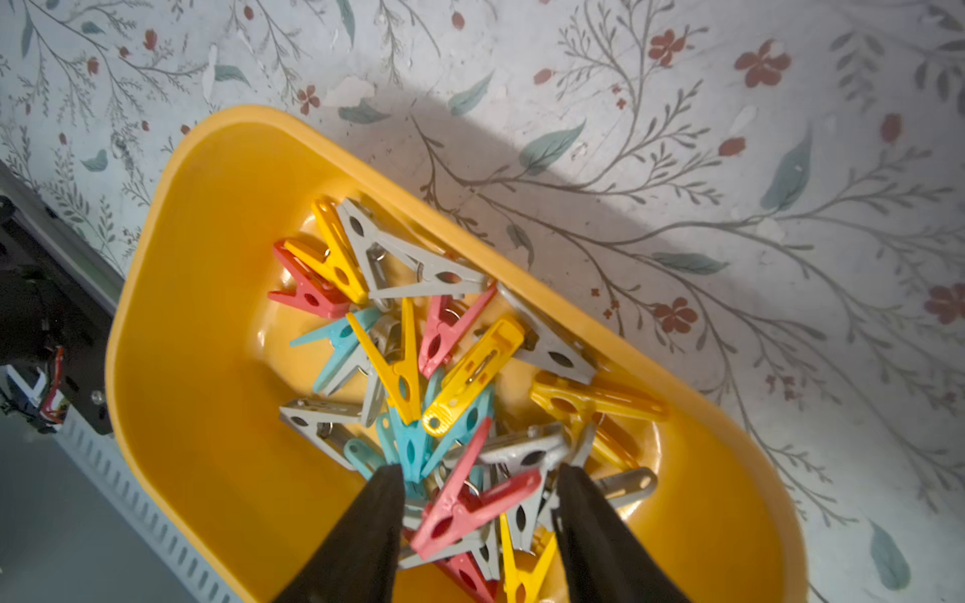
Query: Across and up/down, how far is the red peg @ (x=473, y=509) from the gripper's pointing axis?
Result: left by 0.2 cm, then down by 4.5 cm
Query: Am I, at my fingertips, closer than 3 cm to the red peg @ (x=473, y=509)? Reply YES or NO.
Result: NO
